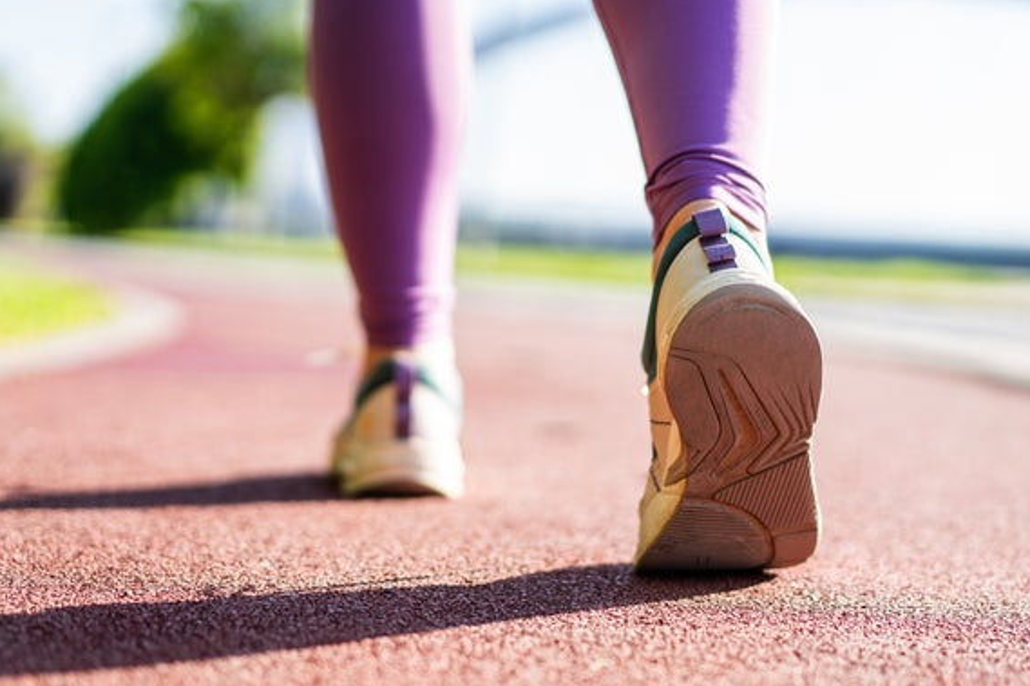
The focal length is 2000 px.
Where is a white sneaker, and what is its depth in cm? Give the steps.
Position in the image: (726, 408)
Edges: (719, 209), (734, 567)
Apparent span = sqrt((734 - 719)**2 + (567 - 209)**2) = 358 px
Physical span ~ 20.0 cm
Distance = focal length * physical span / apparent span = 2000 * 20.0 / 358 = 111.7 cm
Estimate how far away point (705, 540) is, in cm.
114.1
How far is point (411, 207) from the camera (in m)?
1.471
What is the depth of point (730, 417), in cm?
110.1
